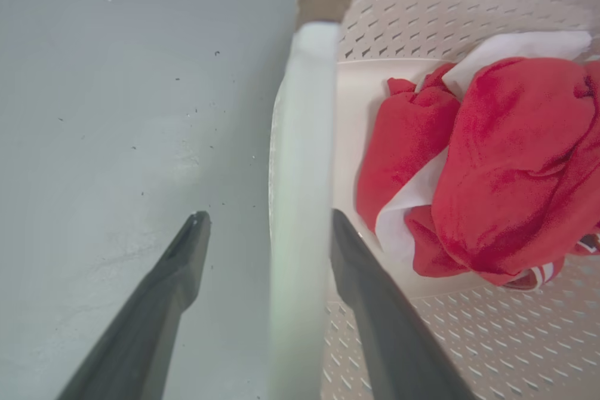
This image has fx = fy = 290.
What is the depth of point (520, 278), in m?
0.238
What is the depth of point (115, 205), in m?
0.241
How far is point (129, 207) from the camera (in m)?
0.243
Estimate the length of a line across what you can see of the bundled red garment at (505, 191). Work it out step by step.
True size ≈ 15.2 cm
Opposite edges: (498, 285), (516, 58)
Apparent size = √((516 - 498)² + (285 - 58)²) = 228 px
